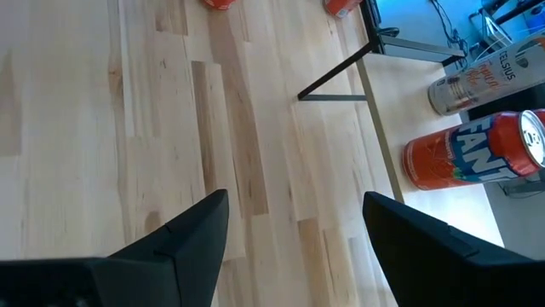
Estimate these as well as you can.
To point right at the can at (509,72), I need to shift 26.2cm to the right and 3.2cm up.
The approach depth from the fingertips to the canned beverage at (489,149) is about 14.0cm.
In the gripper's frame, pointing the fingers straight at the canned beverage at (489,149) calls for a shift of 18.4cm to the right and 2.9cm down.
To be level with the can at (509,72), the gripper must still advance 23.9cm.
